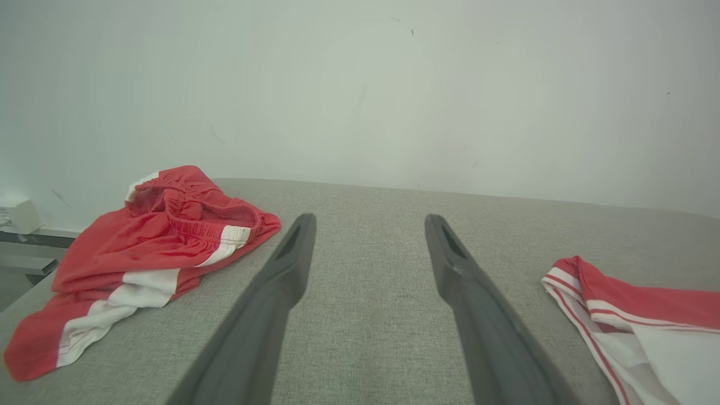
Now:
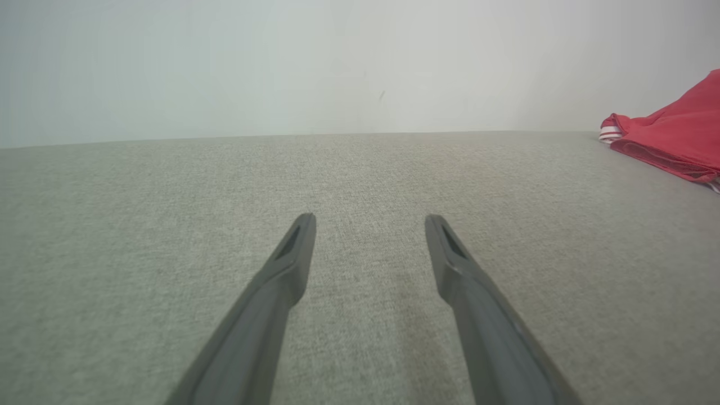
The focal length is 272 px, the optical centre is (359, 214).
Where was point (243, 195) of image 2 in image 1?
[404, 227]
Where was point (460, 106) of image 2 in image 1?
[541, 174]
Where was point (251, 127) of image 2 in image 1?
[377, 176]
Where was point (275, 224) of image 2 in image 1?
[423, 243]
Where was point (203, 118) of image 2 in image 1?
[349, 168]
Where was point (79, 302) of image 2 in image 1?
[353, 260]
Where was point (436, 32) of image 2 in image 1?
[525, 120]
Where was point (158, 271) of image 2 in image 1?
[379, 254]
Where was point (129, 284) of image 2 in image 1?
[369, 257]
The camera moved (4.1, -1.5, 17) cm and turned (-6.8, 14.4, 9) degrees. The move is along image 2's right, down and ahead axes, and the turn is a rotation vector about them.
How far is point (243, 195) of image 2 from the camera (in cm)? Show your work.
Match in image 1: (404, 227)
Lens distortion: small
Without the rotation = (404, 227) rotated by (6.8, -14.4, -9) degrees = (334, 193)
Disparity in x = 334 - 243 = 91 px
Pixels from centre = 334 - 359 = -25 px
Depth = (focal length * move right - pixels from centre * move ahead) / disparity = (272 * 4.1 - (-25) * 17) / 91 = (1115.2 - (-425)) / 91 = 1540.2 / 91 = 16.9 cm
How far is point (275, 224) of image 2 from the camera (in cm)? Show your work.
Match in image 1: (423, 243)
Lens distortion: small
Without the rotation = (423, 243) rotated by (6.8, -14.4, -9) degrees = (355, 205)
Disparity in x = 355 - 275 = 80 px
Pixels from centre = 355 - 359 = -4 px
Depth = (focal length * move right - pixels from centre * move ahead) / disparity = (272 * 4.1 - (-4) * 17) / 80 = (1115.2 - (-68)) / 80 = 1183.2 / 80 = 14.8 cm
